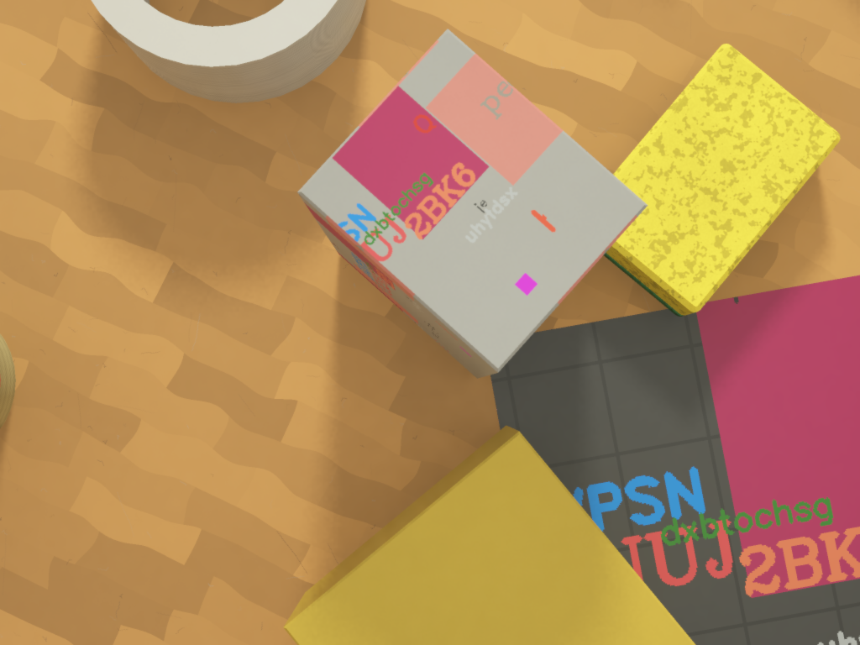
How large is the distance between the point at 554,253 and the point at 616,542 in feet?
0.553

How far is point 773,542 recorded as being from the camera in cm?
41.5

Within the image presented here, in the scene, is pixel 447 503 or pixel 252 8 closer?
pixel 447 503

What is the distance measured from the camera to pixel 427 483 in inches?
16.41

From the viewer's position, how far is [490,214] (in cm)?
29.0

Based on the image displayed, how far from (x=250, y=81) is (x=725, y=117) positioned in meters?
0.179

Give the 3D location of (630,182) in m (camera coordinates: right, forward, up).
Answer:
(0.075, 0.398, 0.052)

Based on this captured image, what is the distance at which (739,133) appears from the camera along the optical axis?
0.399 meters

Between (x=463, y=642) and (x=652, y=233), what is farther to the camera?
(x=652, y=233)

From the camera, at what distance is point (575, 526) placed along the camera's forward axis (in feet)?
1.158

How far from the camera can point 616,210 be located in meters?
0.290

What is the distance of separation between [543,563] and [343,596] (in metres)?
0.067

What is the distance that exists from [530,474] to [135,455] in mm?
163

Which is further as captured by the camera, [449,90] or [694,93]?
[694,93]

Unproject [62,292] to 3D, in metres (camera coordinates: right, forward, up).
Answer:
(-0.146, 0.422, 0.012)

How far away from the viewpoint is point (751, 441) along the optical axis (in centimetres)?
41.8

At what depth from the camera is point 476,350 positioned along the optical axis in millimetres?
288

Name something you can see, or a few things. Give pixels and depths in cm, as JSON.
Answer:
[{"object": "sponge", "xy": [715, 179], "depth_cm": 39.8}]
